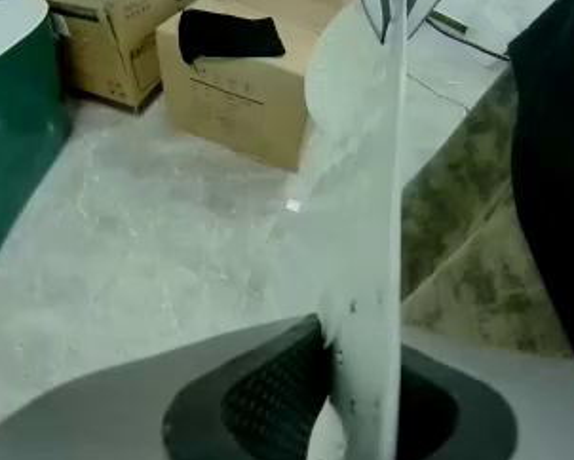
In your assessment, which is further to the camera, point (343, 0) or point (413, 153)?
point (413, 153)

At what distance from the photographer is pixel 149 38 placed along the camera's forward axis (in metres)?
0.979

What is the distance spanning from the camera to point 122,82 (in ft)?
3.365

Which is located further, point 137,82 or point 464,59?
point 464,59

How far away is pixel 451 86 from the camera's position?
5.911 feet

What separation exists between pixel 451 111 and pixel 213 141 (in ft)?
5.167

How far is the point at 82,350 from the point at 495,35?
369.5 cm

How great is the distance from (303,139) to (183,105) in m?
0.502

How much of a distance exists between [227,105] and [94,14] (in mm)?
598

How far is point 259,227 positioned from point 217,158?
356mm

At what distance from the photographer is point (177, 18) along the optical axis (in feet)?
2.674

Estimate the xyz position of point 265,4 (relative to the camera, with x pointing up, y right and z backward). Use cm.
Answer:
(87.5, -11.3, -91.6)

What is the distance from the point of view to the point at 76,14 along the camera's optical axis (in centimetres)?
75.6

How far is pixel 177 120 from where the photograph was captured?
3.746 feet

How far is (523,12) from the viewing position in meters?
1.910

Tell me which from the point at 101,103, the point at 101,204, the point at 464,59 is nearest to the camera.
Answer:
the point at 101,204

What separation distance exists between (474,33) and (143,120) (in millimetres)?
3313

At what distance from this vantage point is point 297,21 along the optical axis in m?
0.926

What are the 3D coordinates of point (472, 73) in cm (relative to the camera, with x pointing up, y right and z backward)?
(136.2, 165.7, -198.3)

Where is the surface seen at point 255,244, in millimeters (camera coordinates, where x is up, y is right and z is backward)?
(-52, -111, -1038)

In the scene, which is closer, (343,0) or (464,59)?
(343,0)

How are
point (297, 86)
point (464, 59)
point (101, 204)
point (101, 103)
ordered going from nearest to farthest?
point (297, 86) < point (101, 204) < point (101, 103) < point (464, 59)

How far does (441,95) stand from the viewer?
171.4 cm
